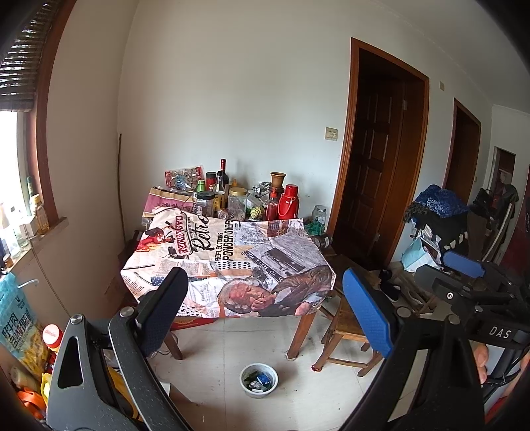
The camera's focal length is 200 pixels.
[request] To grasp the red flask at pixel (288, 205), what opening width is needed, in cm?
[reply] ~10.5cm
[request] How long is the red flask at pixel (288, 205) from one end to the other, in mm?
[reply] ~177mm
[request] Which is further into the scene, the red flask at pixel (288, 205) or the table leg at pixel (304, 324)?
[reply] the red flask
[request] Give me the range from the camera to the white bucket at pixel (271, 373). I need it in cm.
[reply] ~79.6cm
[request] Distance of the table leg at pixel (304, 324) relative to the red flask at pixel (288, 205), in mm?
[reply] ~585mm
